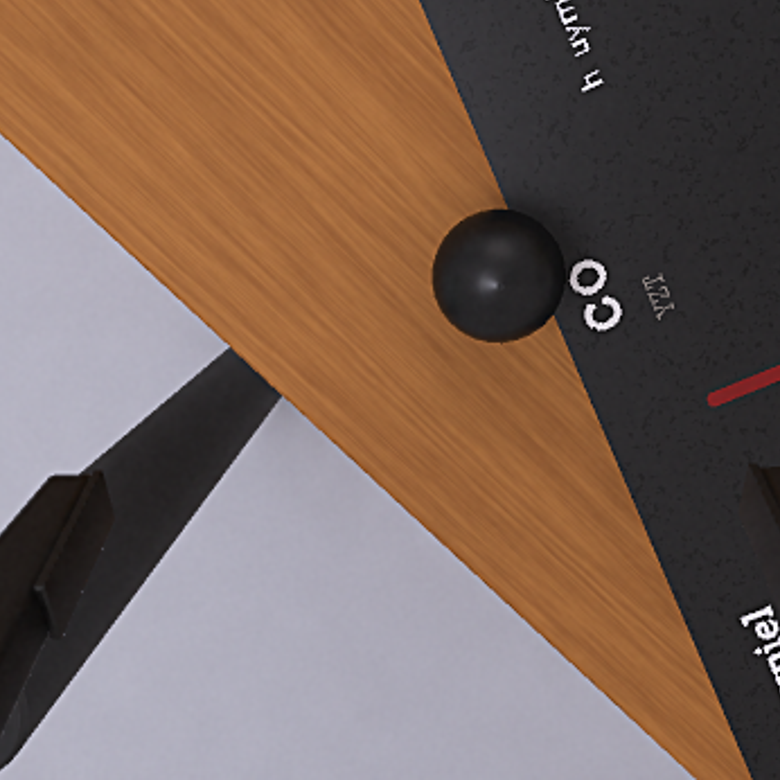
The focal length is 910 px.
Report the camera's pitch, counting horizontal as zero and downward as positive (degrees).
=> Approx. 74 degrees
